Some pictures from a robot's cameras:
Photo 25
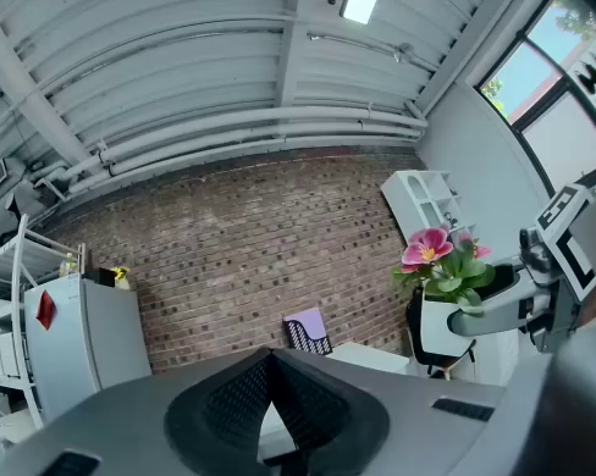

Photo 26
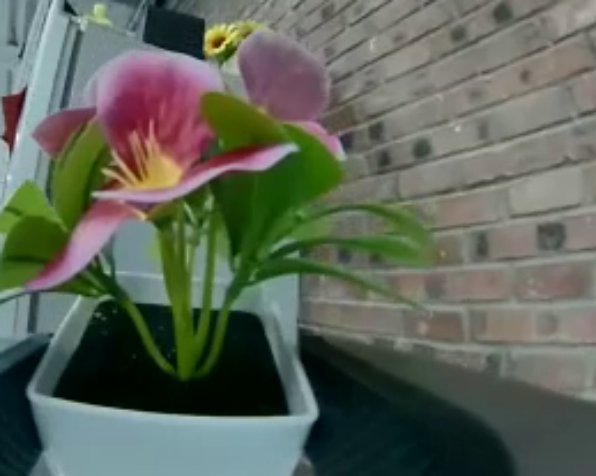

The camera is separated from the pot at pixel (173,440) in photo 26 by 0.08 metres.
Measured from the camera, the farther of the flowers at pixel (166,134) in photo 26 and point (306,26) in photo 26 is point (306,26) in photo 26.
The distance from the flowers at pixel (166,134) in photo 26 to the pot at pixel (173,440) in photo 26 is 0.08 metres.
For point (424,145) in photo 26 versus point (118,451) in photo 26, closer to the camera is point (118,451) in photo 26.
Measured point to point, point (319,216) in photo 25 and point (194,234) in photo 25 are 1.04 metres apart.
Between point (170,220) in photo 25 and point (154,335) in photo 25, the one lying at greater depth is point (170,220) in photo 25.
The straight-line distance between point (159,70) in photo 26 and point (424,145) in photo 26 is 0.61 metres.
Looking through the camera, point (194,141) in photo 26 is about 0.09 metres away.
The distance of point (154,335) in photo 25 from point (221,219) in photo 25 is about 1.02 metres.
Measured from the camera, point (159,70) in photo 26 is 0.09 metres away.
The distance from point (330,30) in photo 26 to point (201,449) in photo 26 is 0.90 metres.
